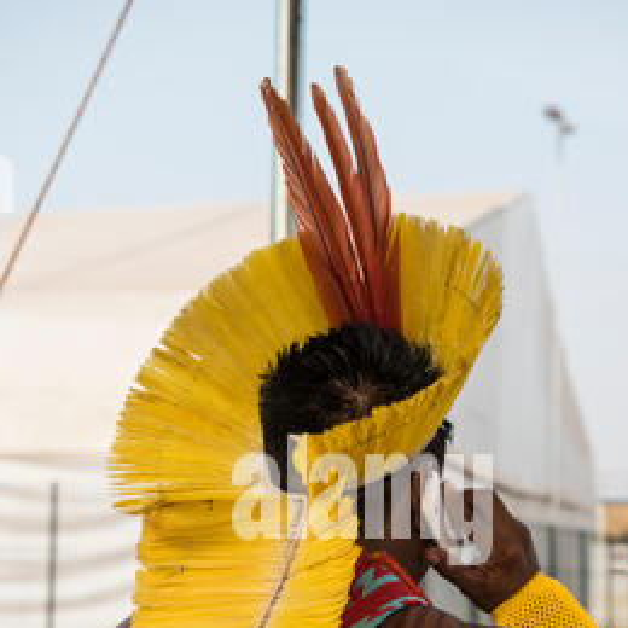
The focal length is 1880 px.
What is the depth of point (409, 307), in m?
1.960
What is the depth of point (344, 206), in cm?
195.8
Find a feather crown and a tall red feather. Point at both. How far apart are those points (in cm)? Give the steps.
Feather crown: pixel (199, 489), depth ≈ 193.3 cm
Tall red feather: pixel (317, 216), depth ≈ 195.2 cm
Offset in the image plane ≈ 30.9 cm
Depth offset = 195.2 - 193.3 = 1.9 cm
Distance = sqrt(offset in the image plane^2 + depth offset^2) = sqrt(30.9^2 + 1.9^2) = 31.0 cm
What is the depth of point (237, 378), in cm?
196.6
